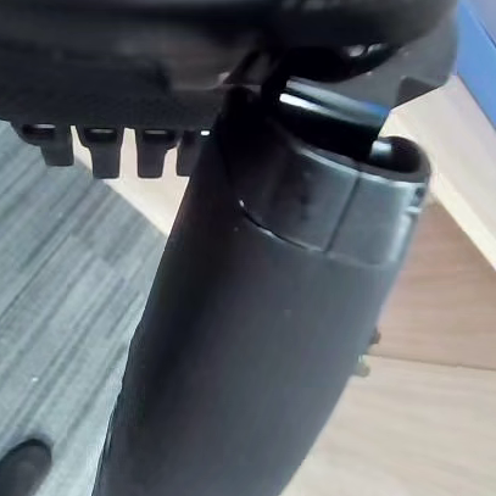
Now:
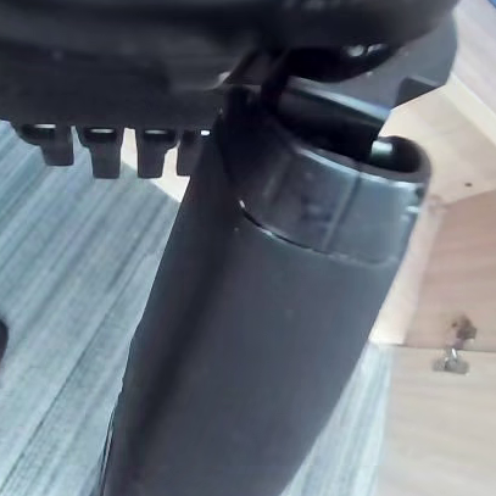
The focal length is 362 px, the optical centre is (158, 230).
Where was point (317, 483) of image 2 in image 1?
hidden
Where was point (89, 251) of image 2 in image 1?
[5, 226]
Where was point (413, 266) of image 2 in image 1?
hidden
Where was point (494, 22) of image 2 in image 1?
hidden
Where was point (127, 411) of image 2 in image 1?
on the gripper
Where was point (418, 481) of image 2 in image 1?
[314, 479]
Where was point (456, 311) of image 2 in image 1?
hidden
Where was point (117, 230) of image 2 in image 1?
[39, 207]
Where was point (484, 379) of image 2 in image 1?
[382, 383]
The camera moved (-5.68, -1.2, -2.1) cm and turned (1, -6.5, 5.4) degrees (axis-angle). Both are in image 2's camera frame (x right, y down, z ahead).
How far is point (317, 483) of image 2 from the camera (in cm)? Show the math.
Same point in image 1: hidden, so can't triangulate
Depth by eye ≈ 66.0 cm
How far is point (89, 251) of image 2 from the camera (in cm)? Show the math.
Same point in image 1: (5, 226)
Lens distortion: small
Corrected for the turn = (5, 226) rotated by (-1, 6.5, -5.4) degrees = (52, 244)
Shift in x = 52 - 89 = -37 px
Pixels from centre = 52 - 158 = -106 px
Depth = (focal length × move right - pixels from centre × move ahead) / shift = (362 × (-5.68) - (-106) × (-2.1)) / (-37) = (-2056.16 - 222.6) / (-37) = -2278.76 / (-37) = 61.6 cm
